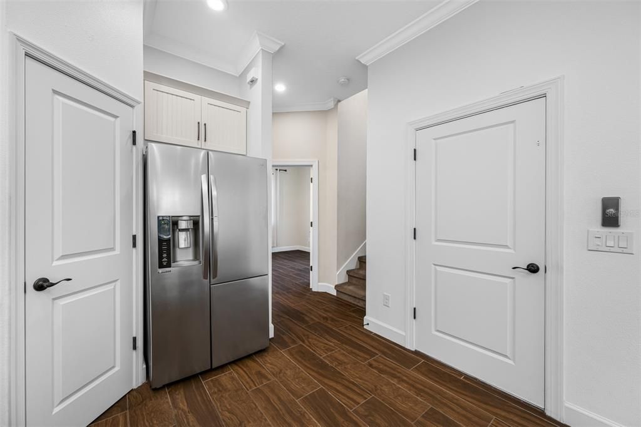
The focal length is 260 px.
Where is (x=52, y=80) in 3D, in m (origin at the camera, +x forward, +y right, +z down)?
(1.38, -1.42, -0.71)

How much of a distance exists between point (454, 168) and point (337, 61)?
6.01ft

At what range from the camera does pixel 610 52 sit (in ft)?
4.72

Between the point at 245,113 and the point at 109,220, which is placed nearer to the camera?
the point at 109,220

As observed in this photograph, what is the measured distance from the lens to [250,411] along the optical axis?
5.53ft

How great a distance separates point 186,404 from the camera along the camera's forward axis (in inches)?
68.5

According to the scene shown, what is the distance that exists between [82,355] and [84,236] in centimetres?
71

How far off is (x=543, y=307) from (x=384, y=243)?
1322 mm

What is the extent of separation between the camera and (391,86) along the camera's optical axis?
2.63 m

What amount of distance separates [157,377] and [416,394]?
6.04 ft

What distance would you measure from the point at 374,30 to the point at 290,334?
311 cm

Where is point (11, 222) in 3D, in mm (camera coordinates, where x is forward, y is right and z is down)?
(1212, -1438, 42)

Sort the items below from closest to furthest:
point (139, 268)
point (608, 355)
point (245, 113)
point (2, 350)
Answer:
point (2, 350) → point (608, 355) → point (139, 268) → point (245, 113)

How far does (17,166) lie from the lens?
124cm

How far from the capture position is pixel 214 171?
6.81 feet

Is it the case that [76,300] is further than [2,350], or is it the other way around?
[76,300]

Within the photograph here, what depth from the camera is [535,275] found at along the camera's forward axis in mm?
1723

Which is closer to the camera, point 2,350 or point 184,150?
point 2,350

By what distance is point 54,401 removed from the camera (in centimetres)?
141

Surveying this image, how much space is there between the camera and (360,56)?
9.25 feet

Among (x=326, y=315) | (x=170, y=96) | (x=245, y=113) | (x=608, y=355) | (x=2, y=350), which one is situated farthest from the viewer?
(x=326, y=315)

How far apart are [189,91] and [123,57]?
2.01ft

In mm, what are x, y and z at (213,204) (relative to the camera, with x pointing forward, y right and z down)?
(2059, -844, -72)
